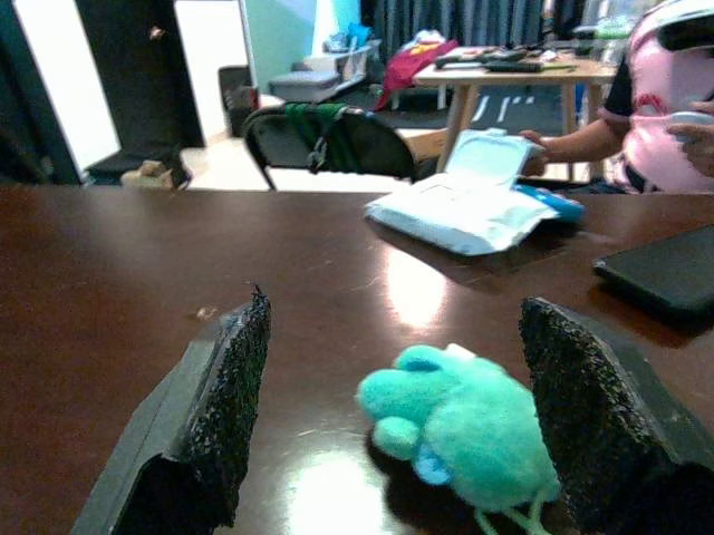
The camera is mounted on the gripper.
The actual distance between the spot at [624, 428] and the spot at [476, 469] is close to twelve centimetres.
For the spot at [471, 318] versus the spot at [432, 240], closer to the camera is the spot at [471, 318].
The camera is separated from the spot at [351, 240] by forty-three centimetres.
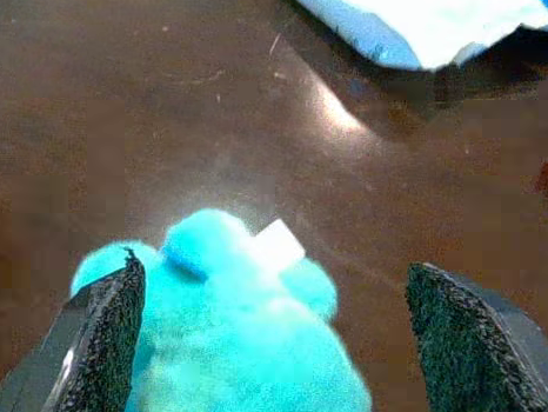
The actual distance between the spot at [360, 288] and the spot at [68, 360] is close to twelve centimetres.
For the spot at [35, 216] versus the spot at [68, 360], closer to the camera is the spot at [68, 360].
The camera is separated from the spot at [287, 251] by sixteen centimetres.
